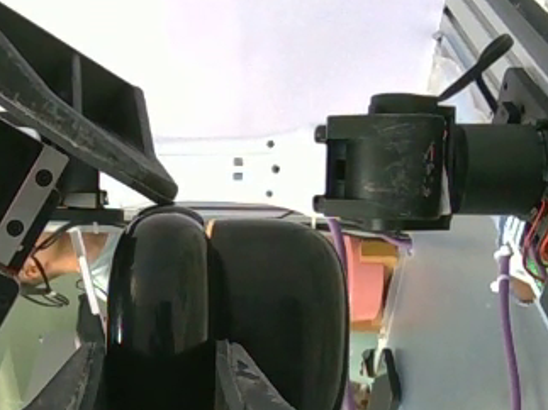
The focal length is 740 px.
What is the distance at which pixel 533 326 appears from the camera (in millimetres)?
547

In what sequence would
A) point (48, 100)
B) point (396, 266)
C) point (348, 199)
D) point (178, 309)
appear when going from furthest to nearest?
point (396, 266) > point (348, 199) > point (48, 100) > point (178, 309)

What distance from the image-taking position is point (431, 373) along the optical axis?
0.778m

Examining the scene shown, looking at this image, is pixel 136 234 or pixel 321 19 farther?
pixel 321 19

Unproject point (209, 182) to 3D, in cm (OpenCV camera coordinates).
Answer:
(-4.8, -1.6, 53.2)

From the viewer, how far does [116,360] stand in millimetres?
139

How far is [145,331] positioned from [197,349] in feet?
0.036

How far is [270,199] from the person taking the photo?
0.518 m

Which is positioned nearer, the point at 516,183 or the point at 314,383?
the point at 314,383

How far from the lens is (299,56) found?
2.661 ft

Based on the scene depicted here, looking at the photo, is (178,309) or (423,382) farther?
(423,382)

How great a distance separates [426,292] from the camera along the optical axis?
0.807 metres

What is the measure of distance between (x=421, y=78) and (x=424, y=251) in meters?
0.187

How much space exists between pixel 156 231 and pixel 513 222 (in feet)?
1.605

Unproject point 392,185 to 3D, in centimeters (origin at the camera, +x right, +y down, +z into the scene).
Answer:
(7.3, -1.1, 48.2)

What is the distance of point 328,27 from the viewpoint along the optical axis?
796mm

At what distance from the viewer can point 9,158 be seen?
0.796 feet

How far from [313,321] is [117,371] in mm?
43

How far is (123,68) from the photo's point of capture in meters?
0.802

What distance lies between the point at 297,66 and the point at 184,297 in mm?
697

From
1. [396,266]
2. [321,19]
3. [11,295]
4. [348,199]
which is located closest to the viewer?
[11,295]

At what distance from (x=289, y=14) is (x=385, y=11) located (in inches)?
3.88

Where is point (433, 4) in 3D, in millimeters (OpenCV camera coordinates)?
(157, -202, 792)
